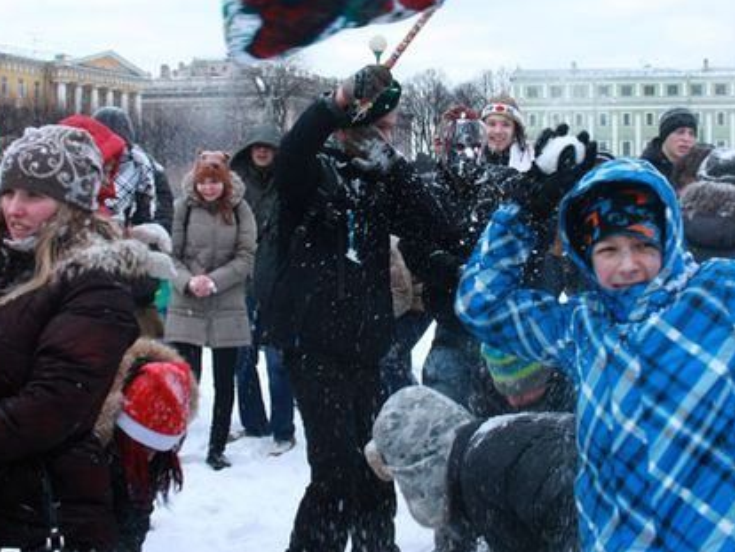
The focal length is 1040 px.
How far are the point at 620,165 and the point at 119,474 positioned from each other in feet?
5.42

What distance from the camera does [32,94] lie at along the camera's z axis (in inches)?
3198

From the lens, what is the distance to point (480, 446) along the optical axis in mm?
2733

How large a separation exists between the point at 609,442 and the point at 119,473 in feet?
4.73

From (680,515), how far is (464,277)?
861 millimetres

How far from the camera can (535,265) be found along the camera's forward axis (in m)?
3.60

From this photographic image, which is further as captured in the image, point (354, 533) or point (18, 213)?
point (354, 533)

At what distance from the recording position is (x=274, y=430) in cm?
687

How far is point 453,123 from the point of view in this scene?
436cm

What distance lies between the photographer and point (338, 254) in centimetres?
372

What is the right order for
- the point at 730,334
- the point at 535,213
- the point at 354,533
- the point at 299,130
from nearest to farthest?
the point at 730,334 → the point at 535,213 → the point at 299,130 → the point at 354,533

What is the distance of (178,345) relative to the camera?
6568 mm

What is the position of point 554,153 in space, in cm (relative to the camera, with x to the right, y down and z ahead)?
(48, -31, 265)

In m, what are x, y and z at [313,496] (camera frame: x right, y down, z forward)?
(-0.20, 0.80, 3.85)

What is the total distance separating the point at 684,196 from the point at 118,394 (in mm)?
3038

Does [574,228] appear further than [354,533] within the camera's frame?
No

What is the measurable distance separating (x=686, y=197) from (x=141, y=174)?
2.81 m

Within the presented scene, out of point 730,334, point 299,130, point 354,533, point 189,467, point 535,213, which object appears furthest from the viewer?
point 189,467

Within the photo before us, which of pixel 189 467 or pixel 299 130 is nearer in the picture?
pixel 299 130

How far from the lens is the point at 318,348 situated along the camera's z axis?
3.77 m

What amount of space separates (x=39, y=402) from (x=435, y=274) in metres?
1.45

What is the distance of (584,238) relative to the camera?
254 centimetres

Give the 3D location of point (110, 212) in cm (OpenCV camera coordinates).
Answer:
(-122, -31, 503)
